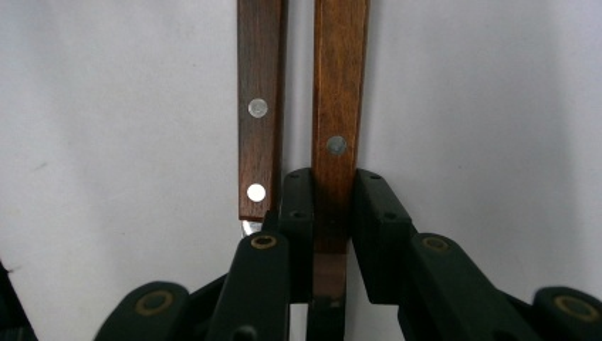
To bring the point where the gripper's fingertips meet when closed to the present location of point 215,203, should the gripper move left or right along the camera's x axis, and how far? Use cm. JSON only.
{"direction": "left", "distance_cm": 3.9}

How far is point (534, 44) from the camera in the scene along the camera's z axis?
9.8cm

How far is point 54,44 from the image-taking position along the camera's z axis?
10.3cm

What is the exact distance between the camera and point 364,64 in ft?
0.263

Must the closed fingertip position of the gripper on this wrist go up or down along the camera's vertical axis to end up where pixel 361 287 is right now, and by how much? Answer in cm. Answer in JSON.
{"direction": "down", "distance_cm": 2.9}

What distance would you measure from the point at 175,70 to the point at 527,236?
5.29 inches

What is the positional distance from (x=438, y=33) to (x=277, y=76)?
0.183 feet

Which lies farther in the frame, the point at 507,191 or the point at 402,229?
the point at 507,191

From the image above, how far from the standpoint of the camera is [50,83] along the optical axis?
0.343 ft

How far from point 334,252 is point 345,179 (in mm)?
22

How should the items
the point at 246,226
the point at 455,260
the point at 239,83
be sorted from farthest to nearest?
the point at 246,226
the point at 239,83
the point at 455,260

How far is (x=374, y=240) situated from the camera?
0.071 metres

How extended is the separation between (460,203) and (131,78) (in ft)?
0.395

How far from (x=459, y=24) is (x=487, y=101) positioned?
0.026 metres

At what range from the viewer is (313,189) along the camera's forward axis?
8.5 cm

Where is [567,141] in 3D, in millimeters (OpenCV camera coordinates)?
(89, -10, 102)

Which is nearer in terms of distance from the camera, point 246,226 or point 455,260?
point 455,260

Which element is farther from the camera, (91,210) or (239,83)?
(91,210)

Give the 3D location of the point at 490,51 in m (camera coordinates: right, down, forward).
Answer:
(0.061, -0.038, 0.098)

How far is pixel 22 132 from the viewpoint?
0.108 m

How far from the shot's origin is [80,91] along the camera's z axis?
0.344 ft

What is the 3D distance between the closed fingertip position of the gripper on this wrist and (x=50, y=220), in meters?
0.101

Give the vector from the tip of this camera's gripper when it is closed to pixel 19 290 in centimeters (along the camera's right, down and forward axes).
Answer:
(-11.6, 3.9, 0.5)

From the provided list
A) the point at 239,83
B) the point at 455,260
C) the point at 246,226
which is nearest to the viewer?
the point at 455,260

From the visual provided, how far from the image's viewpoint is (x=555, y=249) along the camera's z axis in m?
0.108

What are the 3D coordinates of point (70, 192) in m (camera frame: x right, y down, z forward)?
(-0.083, 0.008, 0.111)

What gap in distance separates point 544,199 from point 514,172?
1.5 centimetres
